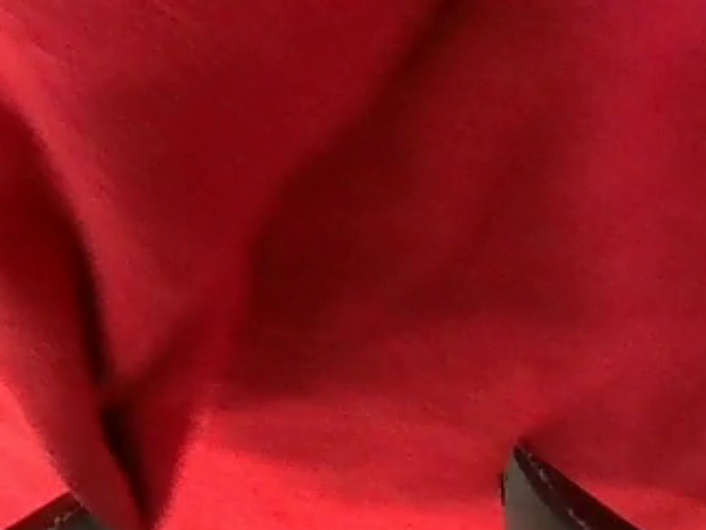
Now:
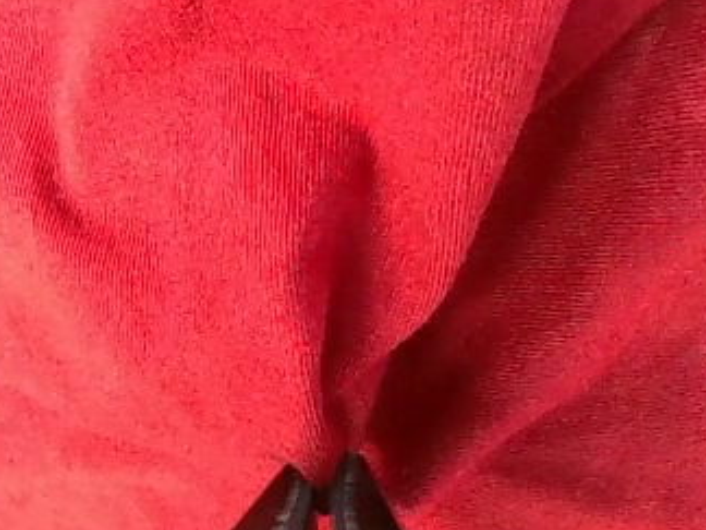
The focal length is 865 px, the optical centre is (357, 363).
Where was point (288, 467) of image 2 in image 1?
on the gripper
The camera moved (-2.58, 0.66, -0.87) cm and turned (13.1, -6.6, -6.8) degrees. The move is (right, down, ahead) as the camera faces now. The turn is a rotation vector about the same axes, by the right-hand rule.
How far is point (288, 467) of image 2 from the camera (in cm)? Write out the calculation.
Same point in image 1: it moves with the camera, so can't triangulate
Depth by eye ≈ 13.6 cm
